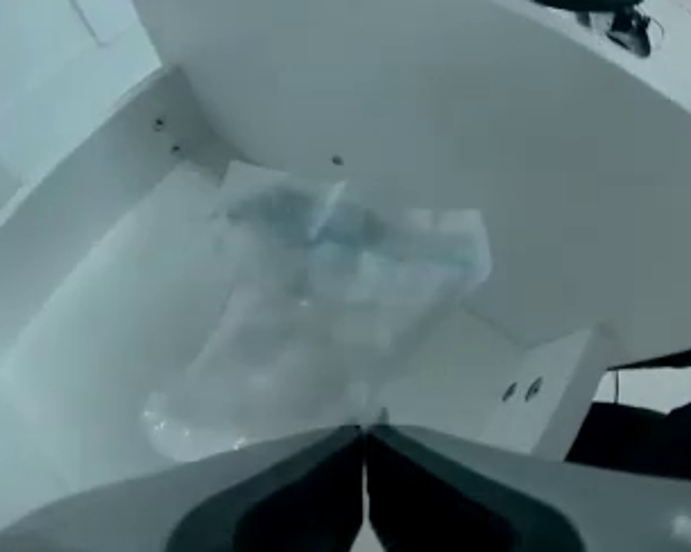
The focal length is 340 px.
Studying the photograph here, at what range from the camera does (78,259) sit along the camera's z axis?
236 millimetres

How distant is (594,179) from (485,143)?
4.0cm

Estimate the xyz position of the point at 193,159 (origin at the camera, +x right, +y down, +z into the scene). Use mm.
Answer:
(-130, -98, 268)

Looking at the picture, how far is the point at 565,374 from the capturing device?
170 millimetres

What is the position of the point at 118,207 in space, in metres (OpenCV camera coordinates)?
(-0.183, -0.053, 0.244)

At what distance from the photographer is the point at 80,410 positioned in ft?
0.67

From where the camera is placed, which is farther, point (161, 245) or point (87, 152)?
point (161, 245)

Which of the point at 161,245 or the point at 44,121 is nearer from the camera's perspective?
the point at 161,245

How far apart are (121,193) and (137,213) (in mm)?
21

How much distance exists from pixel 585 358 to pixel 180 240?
0.921 feet

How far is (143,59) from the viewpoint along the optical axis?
0.91 meters

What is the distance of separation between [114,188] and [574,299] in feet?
1.03

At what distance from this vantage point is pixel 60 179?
0.623 feet

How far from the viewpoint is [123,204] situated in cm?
24.5

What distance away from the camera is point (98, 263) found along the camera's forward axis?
23.9 centimetres

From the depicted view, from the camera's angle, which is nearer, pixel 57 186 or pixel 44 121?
pixel 57 186

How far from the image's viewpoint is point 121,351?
21.8 cm

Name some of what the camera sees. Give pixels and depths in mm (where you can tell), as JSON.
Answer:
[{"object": "wad", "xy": [325, 302]}, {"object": "drawer", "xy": [39, 324], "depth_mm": 223}]
